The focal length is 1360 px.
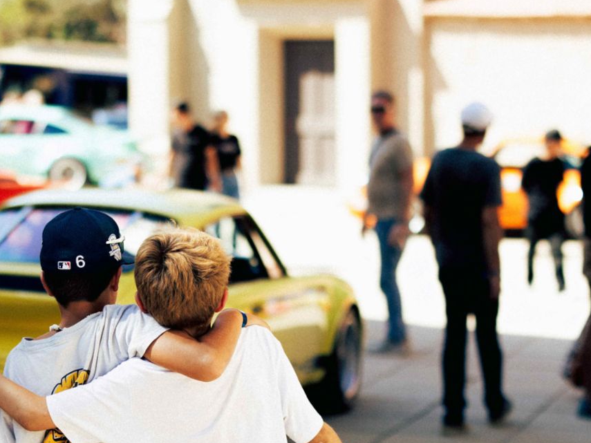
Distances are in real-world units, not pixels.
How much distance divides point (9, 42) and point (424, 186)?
156 feet

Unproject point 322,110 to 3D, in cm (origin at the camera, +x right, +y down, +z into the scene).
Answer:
(48, -201, 2464)

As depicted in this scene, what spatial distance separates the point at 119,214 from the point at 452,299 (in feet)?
6.83

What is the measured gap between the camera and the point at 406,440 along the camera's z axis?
311 inches

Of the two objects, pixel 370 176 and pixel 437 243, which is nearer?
pixel 437 243

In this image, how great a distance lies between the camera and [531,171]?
34.1 ft

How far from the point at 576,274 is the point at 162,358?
13505 millimetres

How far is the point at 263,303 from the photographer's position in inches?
303

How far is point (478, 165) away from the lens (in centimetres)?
807

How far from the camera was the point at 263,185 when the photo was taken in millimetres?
24620

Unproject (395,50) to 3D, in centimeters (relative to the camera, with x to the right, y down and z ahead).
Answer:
(170, -293, 2359)

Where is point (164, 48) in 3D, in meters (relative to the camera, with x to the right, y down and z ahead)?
(-2.55, -3.37, 26.40)

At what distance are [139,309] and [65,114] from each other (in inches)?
968

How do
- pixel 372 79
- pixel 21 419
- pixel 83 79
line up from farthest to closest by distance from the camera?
1. pixel 83 79
2. pixel 372 79
3. pixel 21 419

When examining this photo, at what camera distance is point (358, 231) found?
66.8ft

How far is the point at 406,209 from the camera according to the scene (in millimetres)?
10594

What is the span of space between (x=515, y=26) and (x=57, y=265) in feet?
66.9

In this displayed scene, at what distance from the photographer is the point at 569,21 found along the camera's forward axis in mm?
22388

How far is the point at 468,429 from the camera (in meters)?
8.22

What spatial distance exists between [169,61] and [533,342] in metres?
16.2

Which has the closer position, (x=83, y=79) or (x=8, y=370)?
(x=8, y=370)

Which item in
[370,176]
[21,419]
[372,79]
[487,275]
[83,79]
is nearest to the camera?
[21,419]
